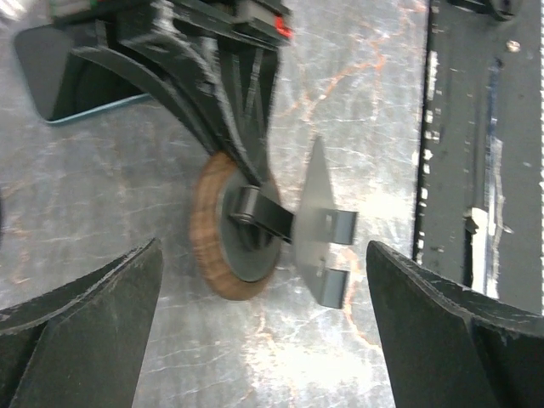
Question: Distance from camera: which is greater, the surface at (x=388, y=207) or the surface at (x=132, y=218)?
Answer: the surface at (x=388, y=207)

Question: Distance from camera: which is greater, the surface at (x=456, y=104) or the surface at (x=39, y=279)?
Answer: the surface at (x=456, y=104)

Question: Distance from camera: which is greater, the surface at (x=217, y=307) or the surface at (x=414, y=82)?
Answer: the surface at (x=414, y=82)

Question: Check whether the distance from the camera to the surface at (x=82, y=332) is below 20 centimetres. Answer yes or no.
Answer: yes

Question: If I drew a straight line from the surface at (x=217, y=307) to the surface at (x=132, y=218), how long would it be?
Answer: Around 8.4 centimetres.

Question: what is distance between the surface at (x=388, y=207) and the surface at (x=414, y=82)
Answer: They're about 11.2 centimetres apart.

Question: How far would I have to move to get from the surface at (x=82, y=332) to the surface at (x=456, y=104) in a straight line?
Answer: 33.0 centimetres

